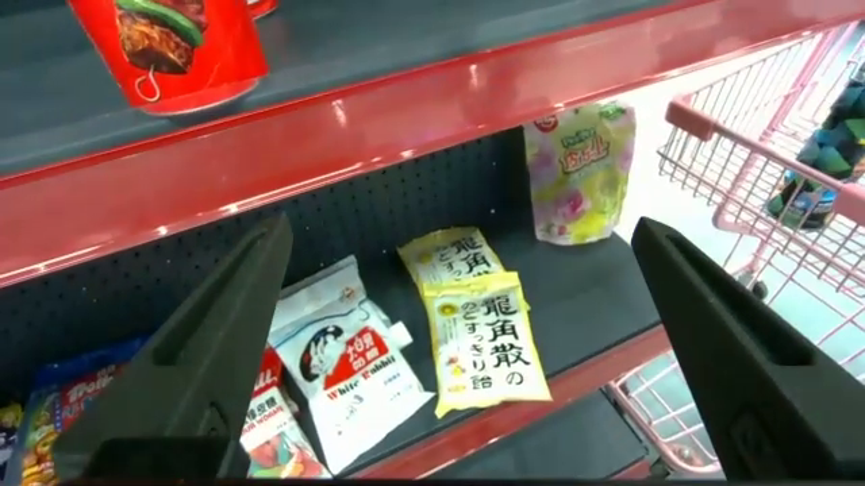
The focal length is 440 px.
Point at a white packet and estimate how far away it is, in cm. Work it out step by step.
Pixel: (331, 342)
Endpoints: (299, 388), (390, 336)
Size in the image = sqrt((390 - 299)^2 + (388 - 336)^2) = 105 px
Actual size ≈ 12.0 cm
Distance = focal length * actual size / size in the image = 440 * 12.0 / 105 = 50.3 cm
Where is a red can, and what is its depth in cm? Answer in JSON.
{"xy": [179, 46], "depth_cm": 17.5}
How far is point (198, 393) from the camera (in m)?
0.074
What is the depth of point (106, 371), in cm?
54.8
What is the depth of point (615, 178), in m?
0.655
